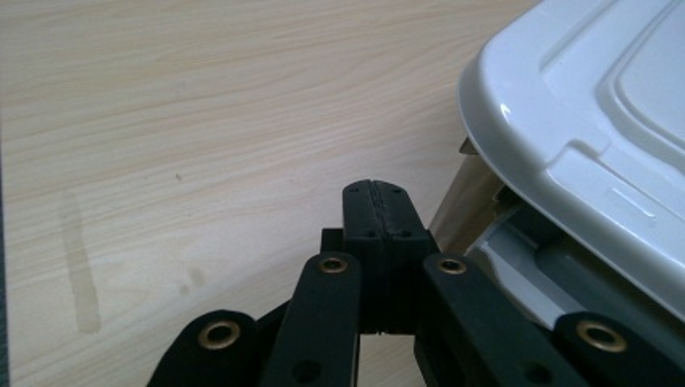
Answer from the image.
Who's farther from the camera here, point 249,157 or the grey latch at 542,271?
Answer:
Point 249,157
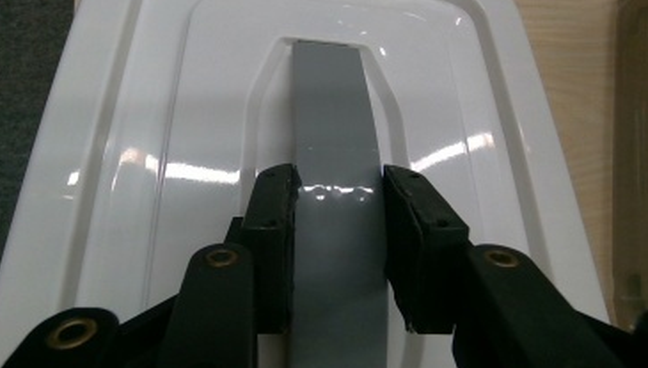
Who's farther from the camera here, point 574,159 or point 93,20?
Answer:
Point 574,159
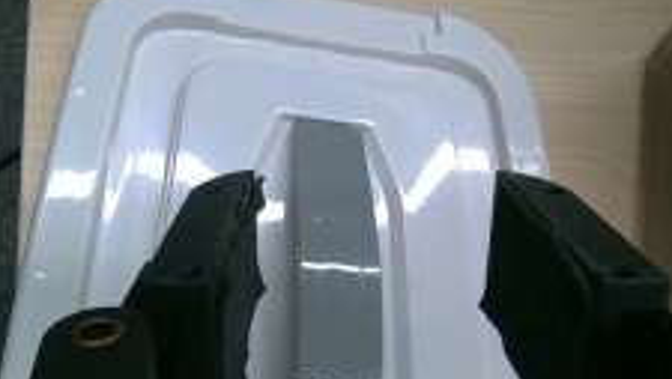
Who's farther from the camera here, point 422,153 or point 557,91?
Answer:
Point 557,91
